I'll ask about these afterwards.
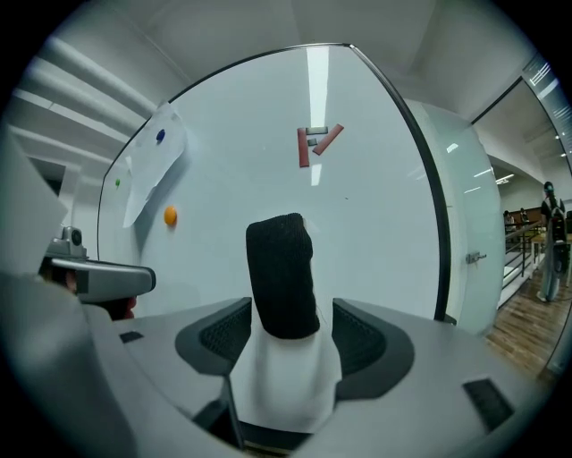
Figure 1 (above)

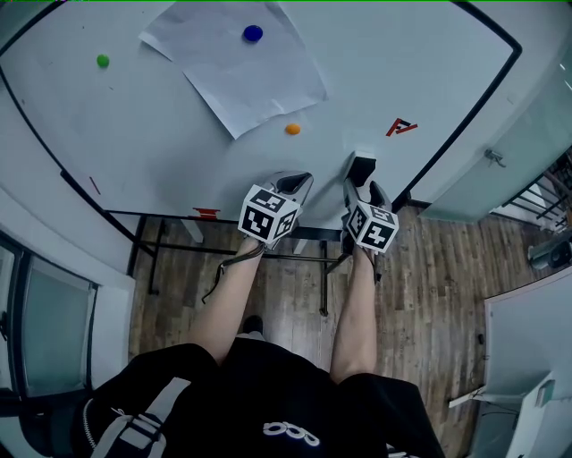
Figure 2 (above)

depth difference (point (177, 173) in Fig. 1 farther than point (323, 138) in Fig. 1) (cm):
4.3
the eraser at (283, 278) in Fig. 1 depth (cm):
9.8
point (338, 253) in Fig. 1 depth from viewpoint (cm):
13.0
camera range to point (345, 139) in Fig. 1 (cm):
13.5
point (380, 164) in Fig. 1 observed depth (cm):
12.6
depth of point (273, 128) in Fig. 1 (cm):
15.3
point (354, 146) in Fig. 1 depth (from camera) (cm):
13.2
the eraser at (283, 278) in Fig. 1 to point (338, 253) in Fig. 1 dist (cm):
6.4
